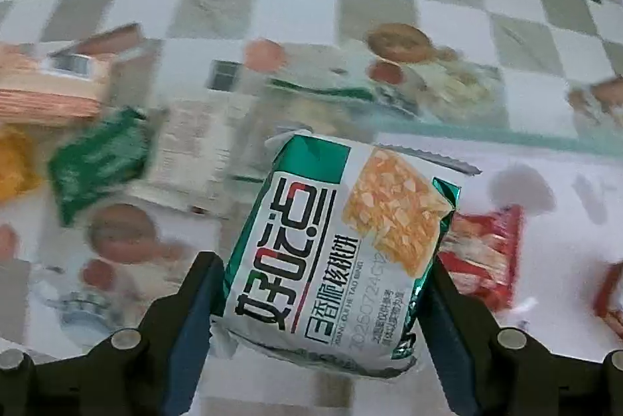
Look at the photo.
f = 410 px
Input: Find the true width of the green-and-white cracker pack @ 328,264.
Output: 47 mm.
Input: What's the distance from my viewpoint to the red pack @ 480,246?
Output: 209 mm.
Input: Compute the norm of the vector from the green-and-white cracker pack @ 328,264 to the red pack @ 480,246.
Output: 145 mm.
